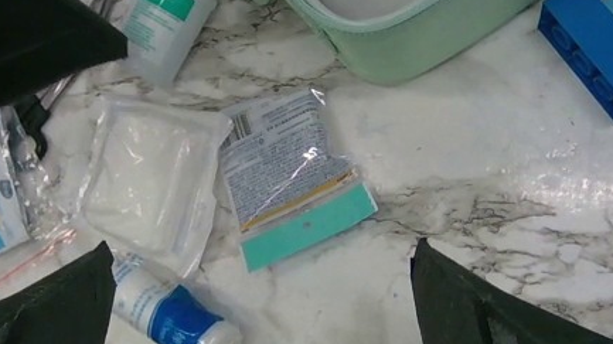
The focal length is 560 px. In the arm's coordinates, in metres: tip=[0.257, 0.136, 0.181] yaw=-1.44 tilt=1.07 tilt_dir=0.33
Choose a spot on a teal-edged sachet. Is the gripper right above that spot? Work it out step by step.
Teal-edged sachet: pixel (295, 179)
Going straight down, the gripper lands at: (380, 270)
Gap right in the picture ~ -0.041 m
Gap up in the picture ~ 0.050 m
Picture right, in the arm's axes = (cos(yaw), sin(yaw)) = (cos(-1.44), sin(-1.44)) = (0.130, -0.991)
Picture up, in the arm's axes = (-sin(yaw), cos(yaw)) = (0.991, 0.130)
Move = gap right * picture right + gap up * picture up = -0.041 * (0.130, -0.991) + 0.050 * (0.991, 0.130) = (0.044, 0.047) m
New position = tip + move = (0.257, 0.136) + (0.044, 0.047) = (0.301, 0.183) m
Distance to move = sqrt(0.044**2 + 0.047**2) = 0.064 m
Lined up (within 0.02 m)? 0.064 >= 0.02, so no
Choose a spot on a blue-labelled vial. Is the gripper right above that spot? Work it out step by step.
Blue-labelled vial: pixel (179, 320)
Going straight down, the gripper lands at: (380, 270)
Gap right in the picture ~ -0.107 m
Gap up in the picture ~ -0.026 m
Picture right, in the arm's axes = (cos(yaw), sin(yaw)) = (cos(-1.44), sin(-1.44)) = (0.130, -0.991)
Picture up, in the arm's axes = (-sin(yaw), cos(yaw)) = (0.991, 0.130)
Move = gap right * picture right + gap up * picture up = -0.107 * (0.130, -0.991) + (-0.026) * (0.991, 0.130) = (-0.040, 0.103) m
New position = tip + move = (0.257, 0.136) + (-0.040, 0.103) = (0.217, 0.239) m
Distance to move = sqrt((-0.040)**2 + 0.103**2) = 0.110 m
Lined up (within 0.02 m)? 0.110 >= 0.02, so no
